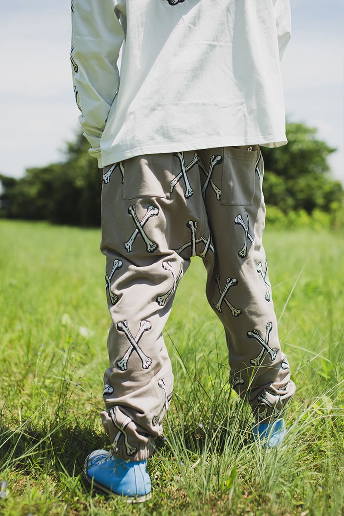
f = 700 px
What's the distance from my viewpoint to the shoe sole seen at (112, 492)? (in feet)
Approximately 5.8 ft
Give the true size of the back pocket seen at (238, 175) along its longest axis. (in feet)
Approximately 0.5 ft
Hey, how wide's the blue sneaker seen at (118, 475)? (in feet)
Approximately 0.3 ft
